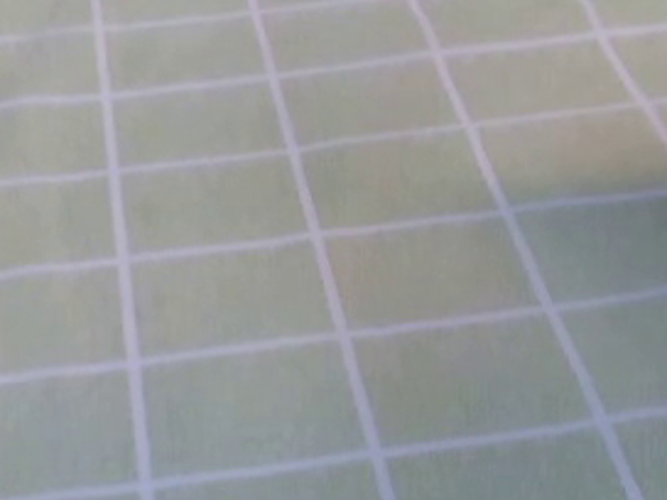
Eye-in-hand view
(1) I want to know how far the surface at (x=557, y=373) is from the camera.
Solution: 0.324 metres
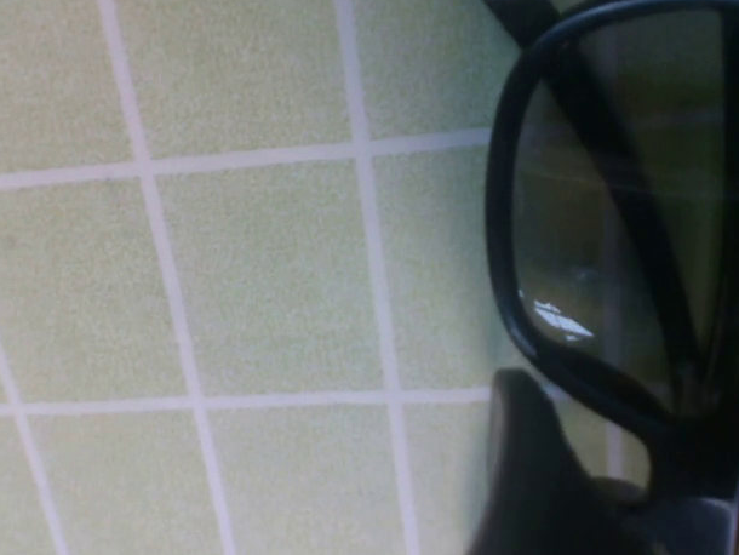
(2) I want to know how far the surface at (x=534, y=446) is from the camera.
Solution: 0.091 metres
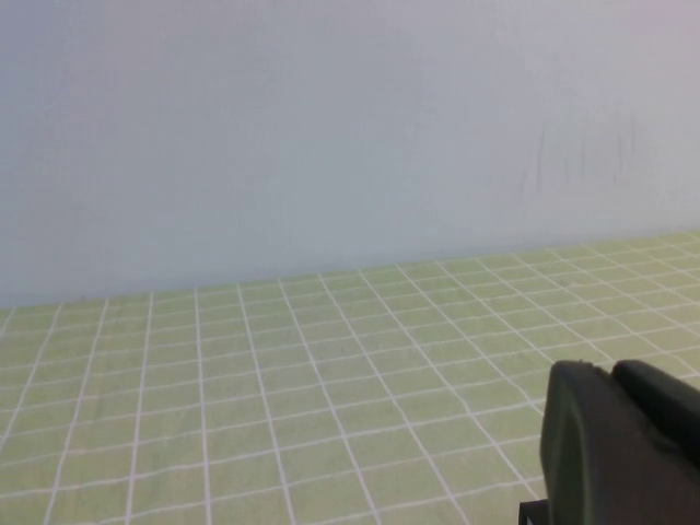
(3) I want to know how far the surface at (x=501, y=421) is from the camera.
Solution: 0.469 metres
